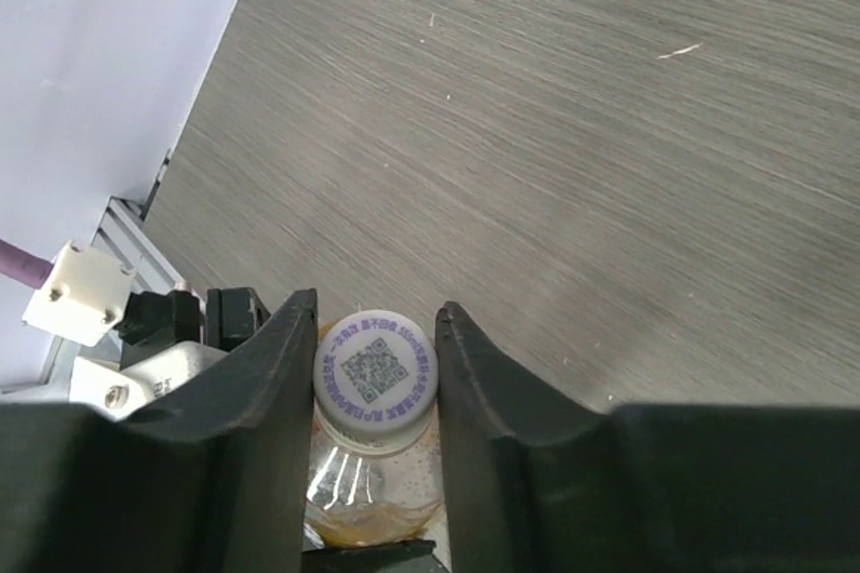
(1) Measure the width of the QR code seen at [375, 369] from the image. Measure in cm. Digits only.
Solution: 1
